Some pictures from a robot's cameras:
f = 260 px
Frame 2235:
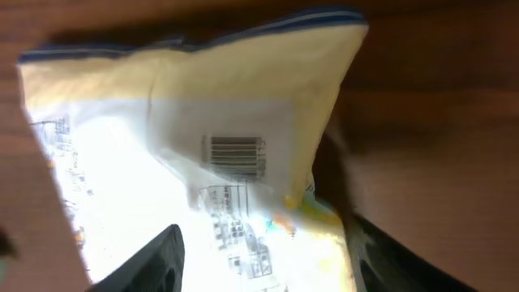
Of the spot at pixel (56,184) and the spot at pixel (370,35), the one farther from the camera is the spot at pixel (56,184).
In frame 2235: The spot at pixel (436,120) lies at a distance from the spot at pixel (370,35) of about 0.046 meters.
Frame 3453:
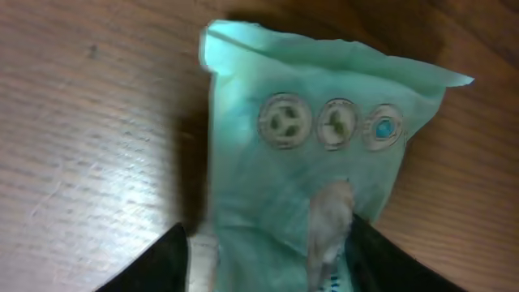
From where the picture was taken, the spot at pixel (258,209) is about 0.091 meters away.
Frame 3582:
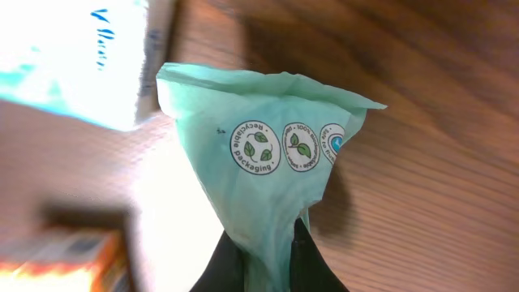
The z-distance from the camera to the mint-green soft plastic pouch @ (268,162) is 0.084 meters.
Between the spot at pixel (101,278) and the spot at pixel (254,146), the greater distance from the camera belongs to the spot at pixel (101,278).
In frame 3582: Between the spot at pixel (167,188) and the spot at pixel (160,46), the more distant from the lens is the spot at pixel (167,188).
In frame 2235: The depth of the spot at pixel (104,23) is 0.118 meters.
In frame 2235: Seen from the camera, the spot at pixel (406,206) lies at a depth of 0.124 meters.
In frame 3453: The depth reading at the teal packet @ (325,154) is 0.086 meters.
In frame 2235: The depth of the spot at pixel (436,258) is 0.130 meters.
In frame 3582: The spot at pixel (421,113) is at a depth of 0.119 meters.
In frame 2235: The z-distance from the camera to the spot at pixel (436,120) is 0.112 meters.
